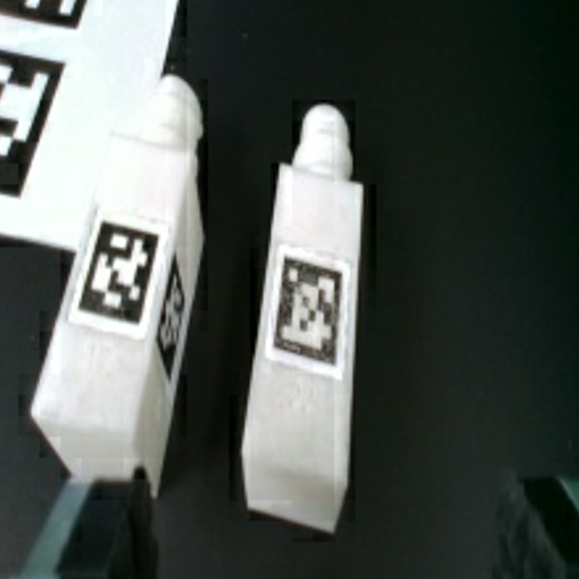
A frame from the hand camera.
camera to the spot at (469, 485) distance pls
5.9 inches.
Between the spot at (338, 453) and the spot at (290, 146), how much farther out is the latter?
2.9 inches.
How much distance separates the camera from the spot at (414, 393)?
6.3 inches.
how far behind the spot at (403, 501), depth-wise, is the spot at (432, 182)?
1.7 inches.
Where along the depth axis is the spot at (530, 375), counting from the camera?
6.4 inches.
What distance is there between the spot at (290, 146) and the spot at (338, 453)?
3.9 inches.
